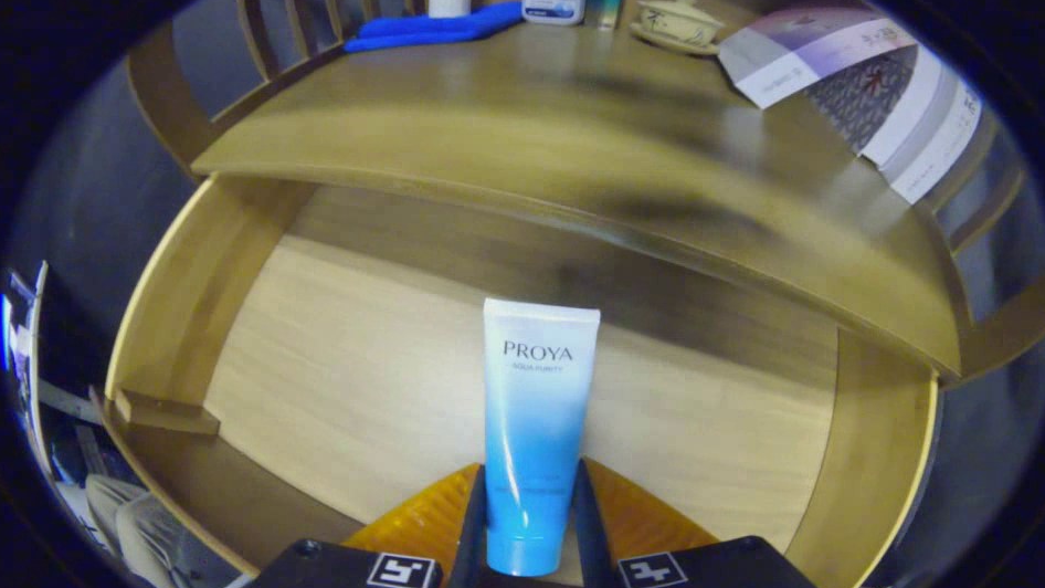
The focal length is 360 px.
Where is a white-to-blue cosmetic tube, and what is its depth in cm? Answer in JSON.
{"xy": [535, 420], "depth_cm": 11.8}
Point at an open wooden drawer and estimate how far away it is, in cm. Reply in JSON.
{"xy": [338, 365], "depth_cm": 20.5}
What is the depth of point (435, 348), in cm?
21.3
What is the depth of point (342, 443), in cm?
18.9
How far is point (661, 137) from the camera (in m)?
0.14
